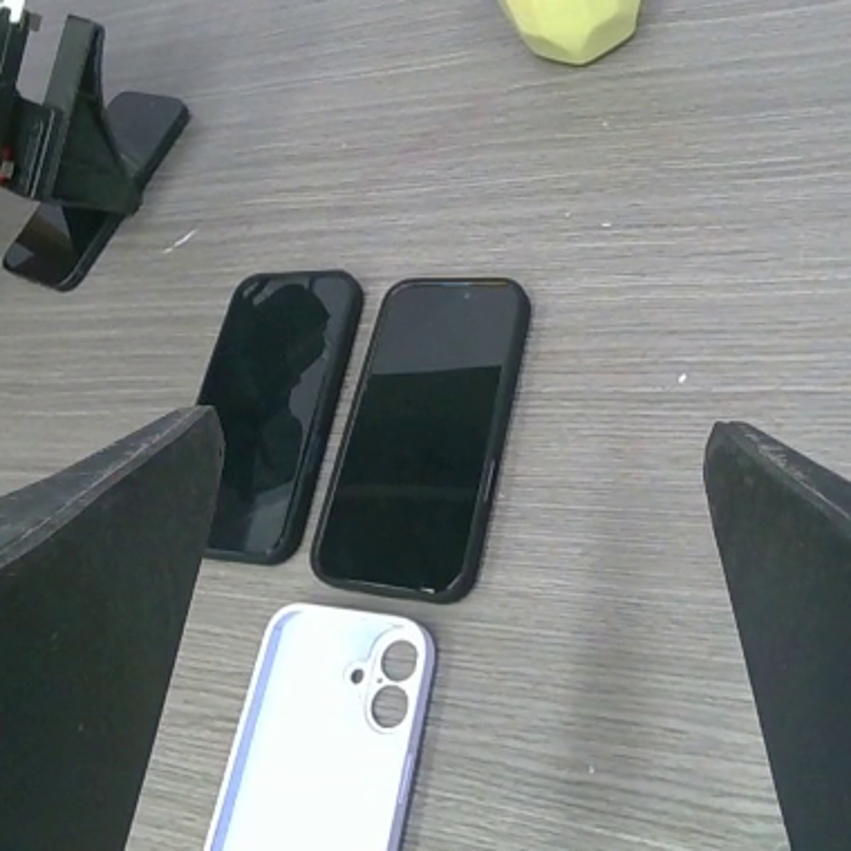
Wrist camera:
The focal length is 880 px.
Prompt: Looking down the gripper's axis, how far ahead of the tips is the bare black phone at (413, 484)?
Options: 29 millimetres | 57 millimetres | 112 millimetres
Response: 112 millimetres

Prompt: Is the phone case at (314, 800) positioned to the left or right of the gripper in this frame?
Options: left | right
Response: left

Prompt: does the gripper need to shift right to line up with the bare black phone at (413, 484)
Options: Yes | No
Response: No

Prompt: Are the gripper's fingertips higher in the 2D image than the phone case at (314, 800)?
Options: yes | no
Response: yes

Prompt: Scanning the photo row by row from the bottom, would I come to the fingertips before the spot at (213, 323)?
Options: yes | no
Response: yes

